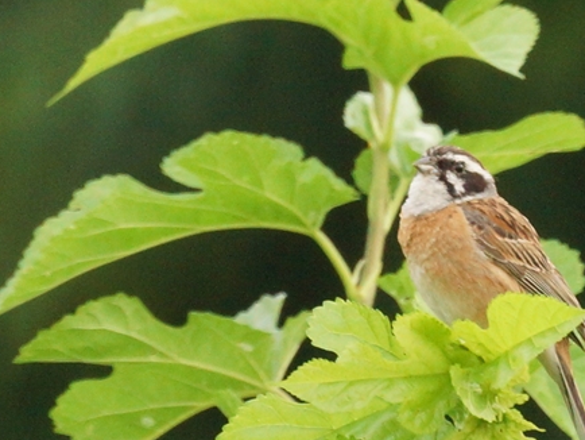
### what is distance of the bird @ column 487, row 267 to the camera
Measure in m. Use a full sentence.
The bird @ column 487, row 267 has a depth from the camera of 1.00 metres.

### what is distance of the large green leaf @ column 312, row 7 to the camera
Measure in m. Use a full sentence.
The large green leaf @ column 312, row 7 has a depth from the camera of 0.83 metres.

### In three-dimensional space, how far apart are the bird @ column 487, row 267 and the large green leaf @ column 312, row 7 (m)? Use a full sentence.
As the crow flies, the bird @ column 487, row 267 to the large green leaf @ column 312, row 7 is 0.20 metres.

